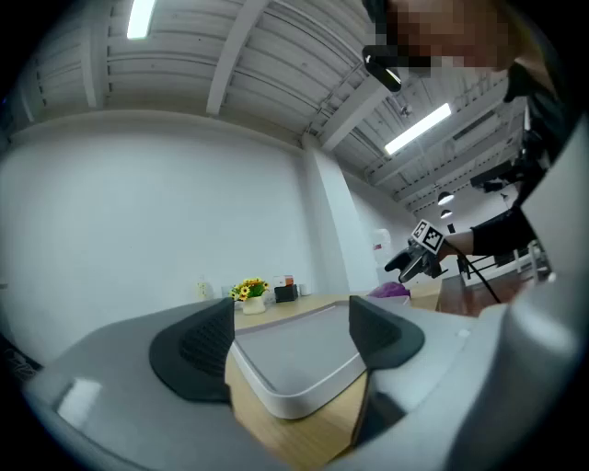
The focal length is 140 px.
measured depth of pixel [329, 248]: 140 cm
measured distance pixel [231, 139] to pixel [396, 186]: 465 cm
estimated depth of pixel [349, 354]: 16 cm
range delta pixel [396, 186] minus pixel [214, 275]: 286 cm
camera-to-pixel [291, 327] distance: 32 cm
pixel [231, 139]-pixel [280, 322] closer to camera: Pixel [280, 322]
